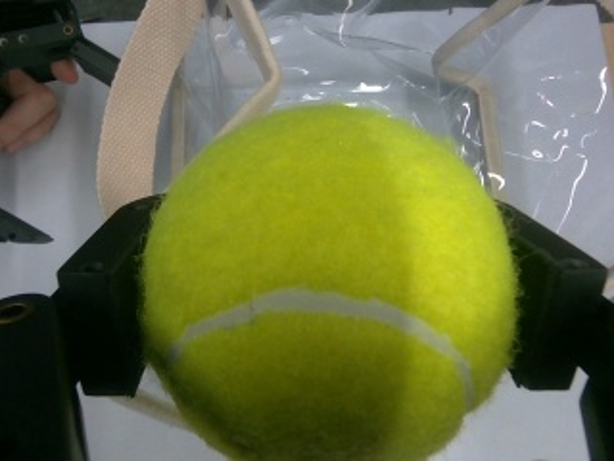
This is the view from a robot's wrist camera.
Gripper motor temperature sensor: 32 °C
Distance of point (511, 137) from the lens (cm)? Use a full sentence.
The z-distance from the camera to point (511, 137) is 33.5 centimetres.
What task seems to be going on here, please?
Putting a ball in a bag
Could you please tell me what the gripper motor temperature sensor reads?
The gripper motor temperature sensor reads 32 °C.
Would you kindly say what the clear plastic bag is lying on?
The clear plastic bag is lying on a pale, flat surface.
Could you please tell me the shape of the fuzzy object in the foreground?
It is round, like a sphere.
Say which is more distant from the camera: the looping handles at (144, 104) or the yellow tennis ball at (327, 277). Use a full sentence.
Of the looping handles at (144, 104) and the yellow tennis ball at (327, 277), the camera is farther from the looping handles.
